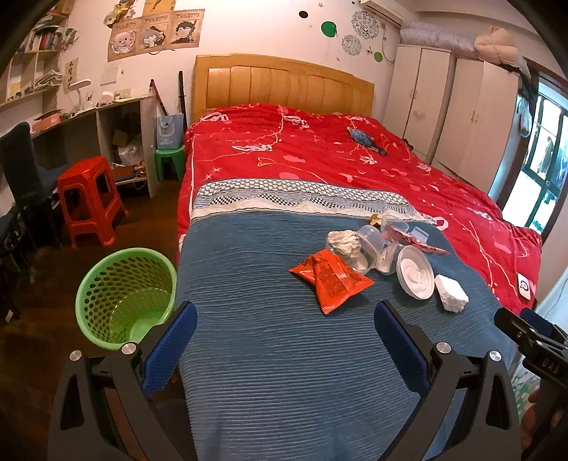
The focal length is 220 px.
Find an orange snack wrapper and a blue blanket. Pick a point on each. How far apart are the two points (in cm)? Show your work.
Orange snack wrapper: at (332, 278), depth ≈ 29.3 cm
Blue blanket: at (270, 355), depth ≈ 21.9 cm
Offset across the image ≈ 11.0 cm
Depth offset = 29.3 − 21.9 = 7.4 cm
Distance = √(offset across the image² + depth offset²) = √(11.0² + 7.4²) = 13.3 cm
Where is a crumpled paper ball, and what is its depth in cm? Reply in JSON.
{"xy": [343, 241], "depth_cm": 34.2}
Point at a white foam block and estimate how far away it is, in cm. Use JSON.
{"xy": [451, 293], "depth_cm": 26.3}
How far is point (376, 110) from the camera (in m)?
2.00
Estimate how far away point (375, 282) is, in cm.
33.8
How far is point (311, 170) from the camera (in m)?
0.71
